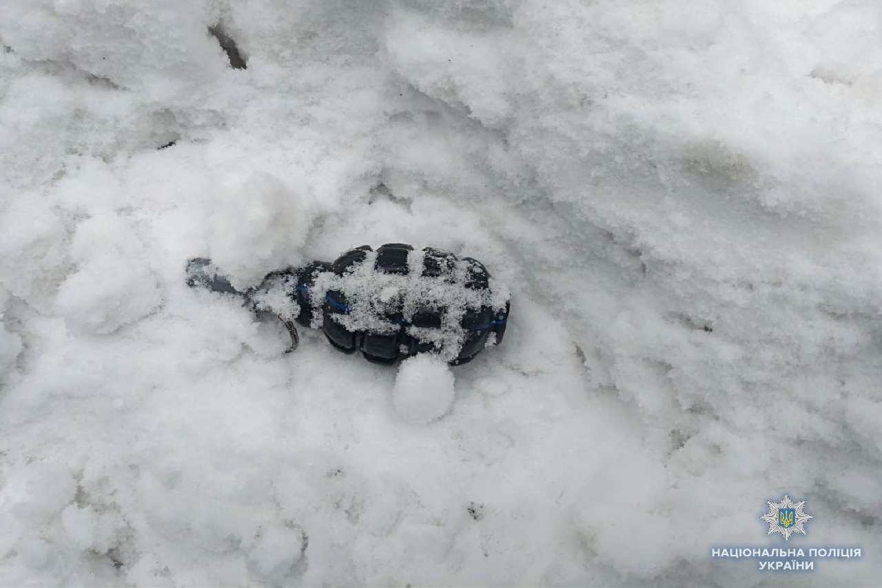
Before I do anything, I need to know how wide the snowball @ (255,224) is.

About 42 mm

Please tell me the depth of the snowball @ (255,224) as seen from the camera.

About 297 mm

